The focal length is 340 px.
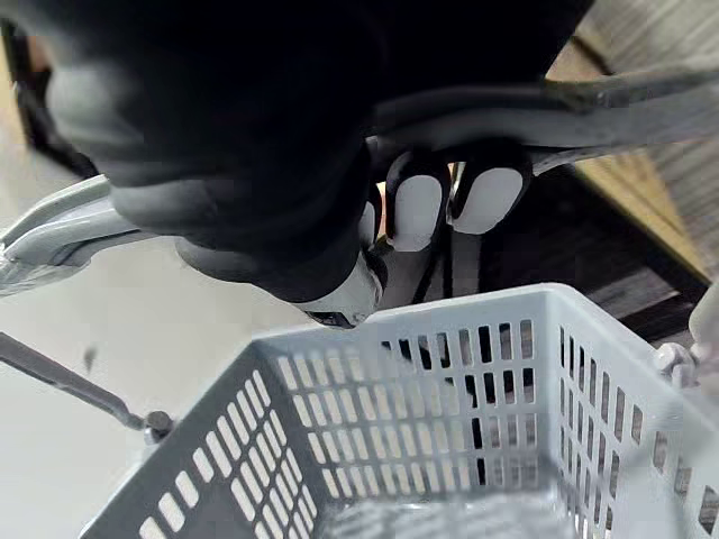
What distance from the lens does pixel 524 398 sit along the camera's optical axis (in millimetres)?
285

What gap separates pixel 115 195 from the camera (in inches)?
2.40

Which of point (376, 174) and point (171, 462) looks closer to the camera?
point (376, 174)

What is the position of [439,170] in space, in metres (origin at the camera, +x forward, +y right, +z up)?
(0.105, 0.028, 0.034)

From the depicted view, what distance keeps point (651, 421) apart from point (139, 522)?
0.932 feet

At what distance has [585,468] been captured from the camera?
9.54 inches

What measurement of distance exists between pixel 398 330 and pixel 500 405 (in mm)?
108

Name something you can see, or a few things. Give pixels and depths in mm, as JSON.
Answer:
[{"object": "handle", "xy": [630, 94], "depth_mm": 91}]

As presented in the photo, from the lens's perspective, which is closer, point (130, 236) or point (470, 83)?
point (470, 83)

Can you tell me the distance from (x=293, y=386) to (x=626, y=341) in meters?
0.25

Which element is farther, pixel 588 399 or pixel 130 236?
pixel 588 399

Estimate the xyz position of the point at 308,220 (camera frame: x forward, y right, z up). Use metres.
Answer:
(0.066, -0.008, 0.012)

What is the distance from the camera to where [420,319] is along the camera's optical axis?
0.988ft

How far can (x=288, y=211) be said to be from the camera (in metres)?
0.06

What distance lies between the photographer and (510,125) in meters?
0.10

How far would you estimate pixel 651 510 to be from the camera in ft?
0.57

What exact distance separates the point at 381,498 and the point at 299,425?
116mm

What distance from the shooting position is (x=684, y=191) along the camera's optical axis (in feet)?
2.83
